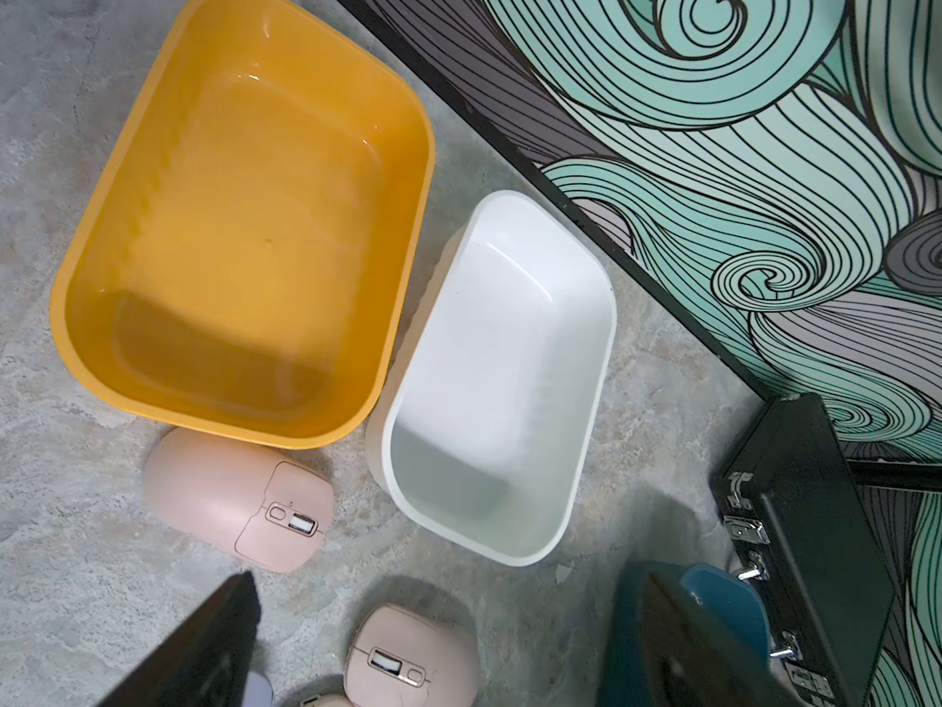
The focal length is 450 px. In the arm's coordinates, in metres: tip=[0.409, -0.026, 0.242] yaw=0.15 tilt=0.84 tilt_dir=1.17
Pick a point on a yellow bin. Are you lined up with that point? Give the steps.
Yellow bin: pixel (231, 280)
Going straight down, the gripper lands at: (274, 492)
Error right in the image ~ -0.032 m
Error up in the image ~ 0.123 m
Image right, in the arm's axes = (cos(yaw), sin(yaw)) = (cos(0.15), sin(0.15)) = (0.989, 0.149)
Image up, in the arm's axes = (-sin(yaw), cos(yaw)) = (-0.149, 0.989)
Move = error right * image right + error up * image up = -0.032 * (0.989, 0.149) + 0.123 * (-0.149, 0.989) = (-0.050, 0.117) m
New position = tip + move = (0.409, -0.026) + (-0.050, 0.117) = (0.359, 0.091) m
Length of the move = sqrt((-0.050)**2 + 0.117**2) = 0.127 m
Lined up (within 0.02 m)? 0.127 >= 0.02, so no
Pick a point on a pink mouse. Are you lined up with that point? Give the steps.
Pink mouse: pixel (226, 491)
Going straight down, the gripper lands at: (274, 492)
Error right in the image ~ -0.025 m
Error up in the image ~ 0.001 m
Image right, in the arm's axes = (cos(yaw), sin(yaw)) = (cos(0.15), sin(0.15)) = (0.989, 0.149)
Image up, in the arm's axes = (-sin(yaw), cos(yaw)) = (-0.149, 0.989)
Move = error right * image right + error up * image up = -0.025 * (0.989, 0.149) + 0.001 * (-0.149, 0.989) = (-0.025, -0.003) m
New position = tip + move = (0.409, -0.026) + (-0.025, -0.003) = (0.384, -0.029) m
Length of the move = sqrt((-0.025)**2 + (-0.003)**2) = 0.025 m
Lined up (within 0.02 m)? 0.025 >= 0.02, so no
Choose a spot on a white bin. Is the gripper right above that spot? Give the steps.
White bin: pixel (479, 424)
Going straight down, the gripper lands at: (274, 492)
Error right in the image ~ 0.168 m
Error up in the image ~ 0.038 m
Image right, in the arm's axes = (cos(yaw), sin(yaw)) = (cos(0.15), sin(0.15)) = (0.989, 0.149)
Image up, in the arm's axes = (-sin(yaw), cos(yaw)) = (-0.149, 0.989)
Move = error right * image right + error up * image up = 0.168 * (0.989, 0.149) + 0.038 * (-0.149, 0.989) = (0.160, 0.063) m
New position = tip + move = (0.409, -0.026) + (0.160, 0.063) = (0.569, 0.037) m
Length of the move = sqrt(0.160**2 + 0.063**2) = 0.172 m
Lined up (within 0.02 m)? 0.172 >= 0.02, so no
